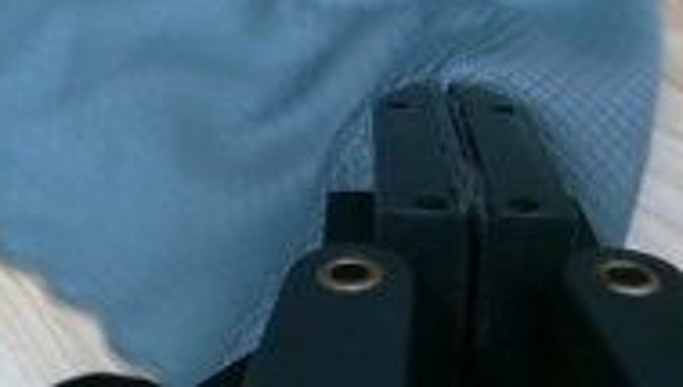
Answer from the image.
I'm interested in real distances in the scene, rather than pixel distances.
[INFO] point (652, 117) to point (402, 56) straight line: 5.1 cm.
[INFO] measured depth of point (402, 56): 14.7 cm.
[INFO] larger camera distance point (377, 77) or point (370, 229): Point (377, 77).
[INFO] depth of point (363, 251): 7.6 cm.
